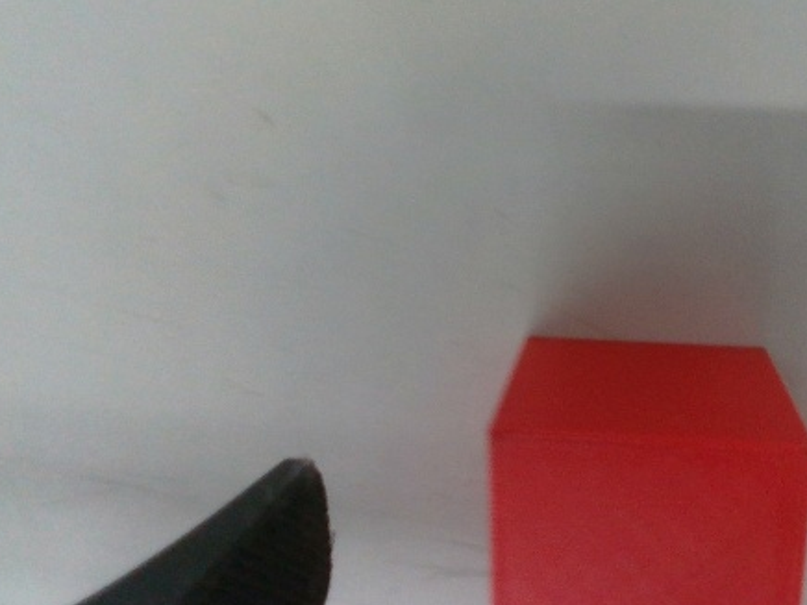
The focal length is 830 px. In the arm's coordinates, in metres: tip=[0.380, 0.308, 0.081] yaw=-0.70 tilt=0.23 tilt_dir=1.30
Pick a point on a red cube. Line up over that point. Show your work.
Red cube: pixel (654, 452)
Going straight down, the gripper lands at: (577, 491)
Gap right in the picture ≈ 0.013 m
Gap up in the picture ≈ 0.007 m
Picture right, in the arm's axes = (cos(yaw), sin(yaw)) = (cos(-0.70), sin(-0.70)) = (0.765, -0.644)
Picture up, in the arm's axes = (-sin(yaw), cos(yaw)) = (0.644, 0.765)
Move = gap right × picture right + gap up × picture up = 0.013 × (0.765, -0.644) + 0.007 × (0.644, 0.765) = (0.014, -0.003) m
Goal = tip + move = (0.380, 0.308) + (0.014, -0.003) = (0.394, 0.305) m
Distance to move = √(0.014² + (-0.003)²) = 0.014 m
Lined up before the move (within 0.02 m)? 0.014 < 0.02, so yes
